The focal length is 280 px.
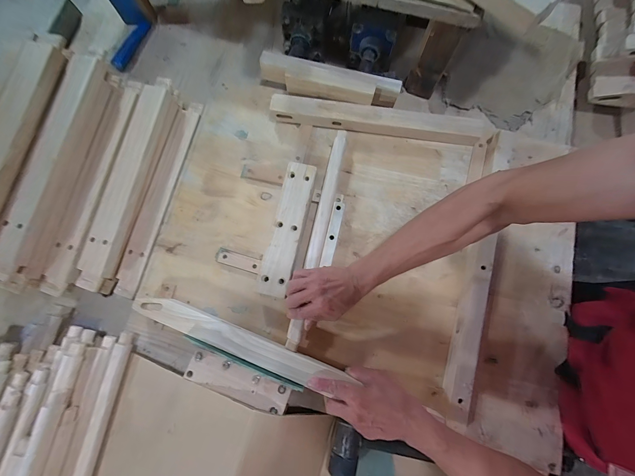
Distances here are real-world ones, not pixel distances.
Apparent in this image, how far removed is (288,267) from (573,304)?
529 millimetres

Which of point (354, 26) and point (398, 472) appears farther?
point (354, 26)

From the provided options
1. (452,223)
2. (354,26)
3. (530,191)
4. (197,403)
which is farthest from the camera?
(354,26)

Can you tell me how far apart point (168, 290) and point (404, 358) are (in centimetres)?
45.7

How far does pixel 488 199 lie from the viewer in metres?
0.349

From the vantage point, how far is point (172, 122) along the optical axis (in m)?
0.572

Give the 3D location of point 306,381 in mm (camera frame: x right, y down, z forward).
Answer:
(-18, 236, 455)

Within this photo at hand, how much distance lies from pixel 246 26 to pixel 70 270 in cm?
65.0

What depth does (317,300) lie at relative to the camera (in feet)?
1.456

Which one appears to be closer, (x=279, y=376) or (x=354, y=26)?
(x=279, y=376)

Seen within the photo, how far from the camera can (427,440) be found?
0.381 m

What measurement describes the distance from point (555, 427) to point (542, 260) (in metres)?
0.287

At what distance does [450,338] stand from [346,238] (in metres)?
0.261

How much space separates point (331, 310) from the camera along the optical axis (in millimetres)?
451

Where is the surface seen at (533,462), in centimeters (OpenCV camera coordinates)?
(36.1, 37.6, 46.3)

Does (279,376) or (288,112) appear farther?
(288,112)

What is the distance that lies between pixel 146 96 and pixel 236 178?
22.9cm

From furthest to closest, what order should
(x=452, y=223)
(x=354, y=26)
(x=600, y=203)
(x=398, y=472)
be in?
1. (x=354, y=26)
2. (x=398, y=472)
3. (x=452, y=223)
4. (x=600, y=203)

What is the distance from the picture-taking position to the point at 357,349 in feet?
1.657

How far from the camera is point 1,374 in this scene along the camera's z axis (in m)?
0.426

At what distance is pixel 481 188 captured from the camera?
0.364 metres

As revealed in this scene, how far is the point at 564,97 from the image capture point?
643 millimetres

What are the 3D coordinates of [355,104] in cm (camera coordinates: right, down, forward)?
(7.7, -27.1, 56.1)
